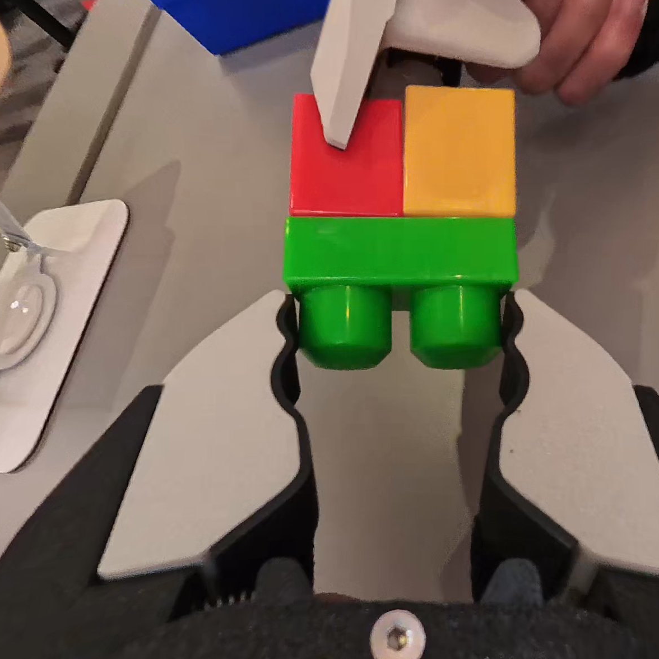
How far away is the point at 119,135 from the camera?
18.65 inches

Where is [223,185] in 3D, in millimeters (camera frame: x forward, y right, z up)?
(353, -74, 107)

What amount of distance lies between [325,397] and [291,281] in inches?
4.97

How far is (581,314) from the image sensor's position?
0.178 m

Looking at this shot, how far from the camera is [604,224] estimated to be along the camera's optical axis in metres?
0.184

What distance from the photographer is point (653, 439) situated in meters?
0.070

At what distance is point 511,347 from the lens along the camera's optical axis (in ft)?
0.313

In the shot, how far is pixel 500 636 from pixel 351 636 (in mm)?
16

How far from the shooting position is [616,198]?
184 millimetres

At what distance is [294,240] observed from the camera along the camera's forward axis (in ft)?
0.397

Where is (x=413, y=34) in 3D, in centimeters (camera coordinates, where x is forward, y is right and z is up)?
(11.9, 2.3, 8.0)

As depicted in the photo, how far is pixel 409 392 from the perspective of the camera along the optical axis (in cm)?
21.1

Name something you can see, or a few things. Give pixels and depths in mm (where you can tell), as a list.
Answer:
- green block (399, 255): 116 mm
- red block (361, 173): 120 mm
- yellow block (458, 153): 116 mm
- clear dome (24, 330)
